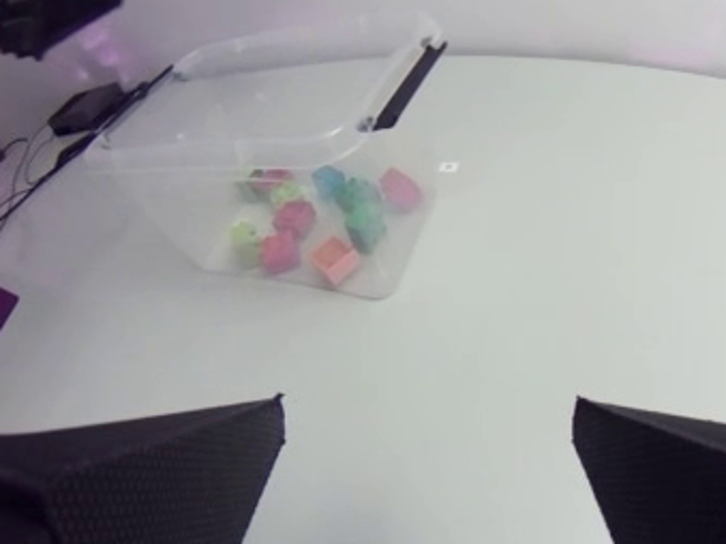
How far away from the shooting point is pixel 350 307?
16.13 inches

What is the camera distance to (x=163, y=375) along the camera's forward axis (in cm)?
42.5

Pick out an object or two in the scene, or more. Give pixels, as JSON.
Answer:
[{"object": "container", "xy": [198, 129]}]

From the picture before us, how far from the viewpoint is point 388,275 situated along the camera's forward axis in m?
0.39

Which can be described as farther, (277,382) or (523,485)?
(277,382)

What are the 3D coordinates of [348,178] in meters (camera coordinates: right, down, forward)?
(-0.010, -0.058, 0.300)

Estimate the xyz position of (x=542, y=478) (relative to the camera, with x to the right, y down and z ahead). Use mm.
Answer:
(109, 130, 270)

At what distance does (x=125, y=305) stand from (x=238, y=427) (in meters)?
0.49

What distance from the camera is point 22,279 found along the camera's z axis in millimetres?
655

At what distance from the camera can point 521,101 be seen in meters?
0.54

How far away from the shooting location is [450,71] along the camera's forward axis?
2.066 feet

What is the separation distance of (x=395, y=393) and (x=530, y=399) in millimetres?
97

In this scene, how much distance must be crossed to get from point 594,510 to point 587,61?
0.57 metres

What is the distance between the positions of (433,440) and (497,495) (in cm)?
5.9

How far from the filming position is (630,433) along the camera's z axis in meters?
0.07

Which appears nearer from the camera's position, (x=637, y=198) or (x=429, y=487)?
(x=429, y=487)

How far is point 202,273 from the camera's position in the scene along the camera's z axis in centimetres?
50.1

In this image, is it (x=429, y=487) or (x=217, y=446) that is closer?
(x=217, y=446)
